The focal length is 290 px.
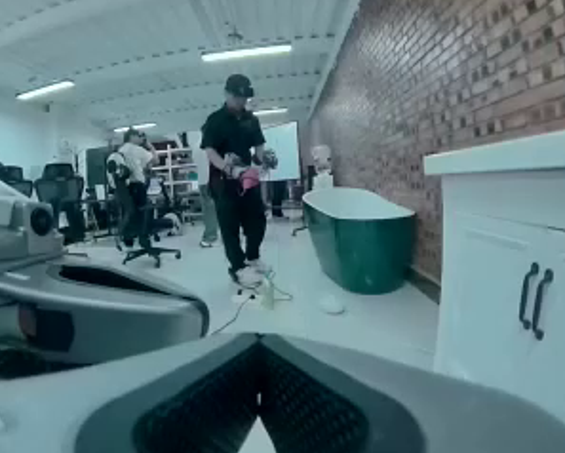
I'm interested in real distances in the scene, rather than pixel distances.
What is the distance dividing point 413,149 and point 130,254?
2886mm

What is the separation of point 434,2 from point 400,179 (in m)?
1.216

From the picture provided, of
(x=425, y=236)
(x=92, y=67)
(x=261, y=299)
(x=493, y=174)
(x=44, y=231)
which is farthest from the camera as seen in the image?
(x=92, y=67)

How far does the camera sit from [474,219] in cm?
60.9

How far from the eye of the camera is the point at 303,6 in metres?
2.787

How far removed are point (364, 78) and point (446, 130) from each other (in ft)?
4.741

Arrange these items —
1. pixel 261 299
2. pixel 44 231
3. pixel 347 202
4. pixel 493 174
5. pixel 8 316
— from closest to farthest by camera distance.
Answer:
pixel 8 316, pixel 44 231, pixel 493 174, pixel 261 299, pixel 347 202

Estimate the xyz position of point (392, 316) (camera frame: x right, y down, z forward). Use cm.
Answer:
(63.1, 52.5, 160.7)

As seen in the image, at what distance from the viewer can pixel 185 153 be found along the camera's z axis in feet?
14.506

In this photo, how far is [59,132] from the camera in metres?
4.031

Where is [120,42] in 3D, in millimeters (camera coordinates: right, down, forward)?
(-2114, -2368, 2959)

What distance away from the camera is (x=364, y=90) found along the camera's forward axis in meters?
2.571

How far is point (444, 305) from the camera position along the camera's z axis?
76.9 cm

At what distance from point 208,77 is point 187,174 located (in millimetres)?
1653

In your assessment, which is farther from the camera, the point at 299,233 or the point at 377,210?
the point at 299,233

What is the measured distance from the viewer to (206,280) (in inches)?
93.82

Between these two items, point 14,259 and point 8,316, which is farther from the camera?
point 14,259

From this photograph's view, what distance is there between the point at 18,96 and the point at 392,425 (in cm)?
540.9

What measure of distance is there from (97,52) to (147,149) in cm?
167.5

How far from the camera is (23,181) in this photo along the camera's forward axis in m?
2.246

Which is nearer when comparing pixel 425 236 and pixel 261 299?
pixel 425 236

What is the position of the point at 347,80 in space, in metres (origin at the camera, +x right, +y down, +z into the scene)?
(0.784, -1.688, 3.084)

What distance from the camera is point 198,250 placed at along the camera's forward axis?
3368 millimetres
